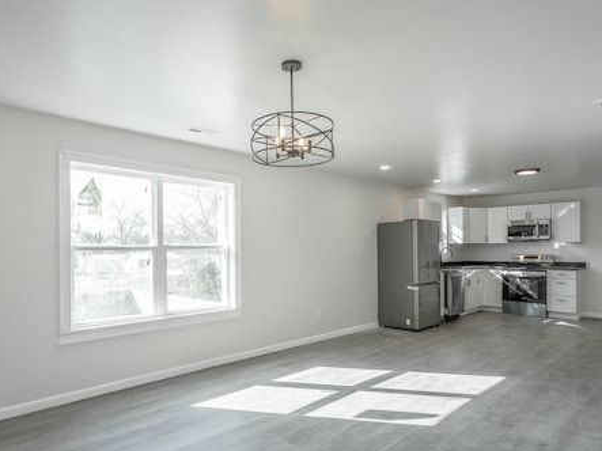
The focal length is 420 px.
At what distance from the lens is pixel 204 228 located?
4785 millimetres

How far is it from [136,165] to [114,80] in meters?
1.33

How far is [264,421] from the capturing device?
10.4 ft

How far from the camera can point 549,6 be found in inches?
82.8

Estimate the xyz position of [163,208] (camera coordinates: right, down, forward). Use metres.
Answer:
(-1.47, -0.18, 4.36)

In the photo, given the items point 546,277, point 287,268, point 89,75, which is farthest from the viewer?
point 546,277

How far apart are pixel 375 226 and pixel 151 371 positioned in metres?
4.40

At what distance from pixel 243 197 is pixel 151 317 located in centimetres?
178

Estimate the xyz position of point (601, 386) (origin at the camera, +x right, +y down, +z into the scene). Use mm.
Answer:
(2880, 1559, 4118)

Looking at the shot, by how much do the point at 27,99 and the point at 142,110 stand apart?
0.84 meters

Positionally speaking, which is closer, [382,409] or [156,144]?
[382,409]

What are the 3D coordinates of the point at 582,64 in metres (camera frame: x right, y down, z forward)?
(1.74, -0.99, 2.75)

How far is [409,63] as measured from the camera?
8.85 feet

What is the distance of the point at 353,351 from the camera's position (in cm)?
538

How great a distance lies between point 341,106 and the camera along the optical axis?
3.46 metres

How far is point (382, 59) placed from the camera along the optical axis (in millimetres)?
2623

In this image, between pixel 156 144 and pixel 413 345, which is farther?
pixel 413 345

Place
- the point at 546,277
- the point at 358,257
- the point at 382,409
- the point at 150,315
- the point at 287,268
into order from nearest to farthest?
the point at 382,409
the point at 150,315
the point at 287,268
the point at 358,257
the point at 546,277

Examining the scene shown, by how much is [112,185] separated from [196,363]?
2078 millimetres

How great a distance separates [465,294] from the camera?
830 cm

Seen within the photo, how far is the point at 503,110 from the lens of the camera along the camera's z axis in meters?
3.61

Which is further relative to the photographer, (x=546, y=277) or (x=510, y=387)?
(x=546, y=277)

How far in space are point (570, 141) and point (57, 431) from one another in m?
5.51
